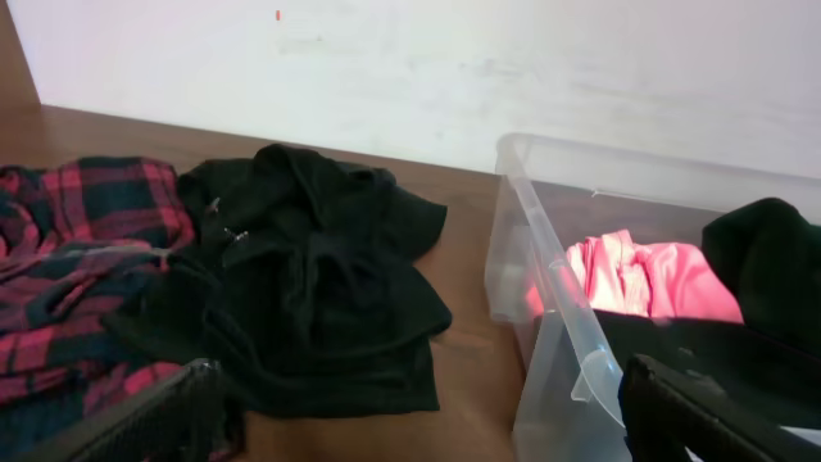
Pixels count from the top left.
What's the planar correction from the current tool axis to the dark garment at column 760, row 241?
right: 29.4 cm / down: 8.8 cm
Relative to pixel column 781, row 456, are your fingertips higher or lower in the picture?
higher
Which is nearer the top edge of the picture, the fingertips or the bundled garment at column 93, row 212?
the bundled garment at column 93, row 212
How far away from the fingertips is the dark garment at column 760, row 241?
38.9 cm
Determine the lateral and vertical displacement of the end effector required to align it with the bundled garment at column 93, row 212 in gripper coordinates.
left: 25.6 cm / down: 5.9 cm
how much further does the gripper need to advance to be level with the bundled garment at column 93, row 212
23.2 cm
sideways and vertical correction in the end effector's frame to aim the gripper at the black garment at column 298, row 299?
left: 7.6 cm / down: 9.1 cm
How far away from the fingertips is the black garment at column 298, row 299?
19.8 cm
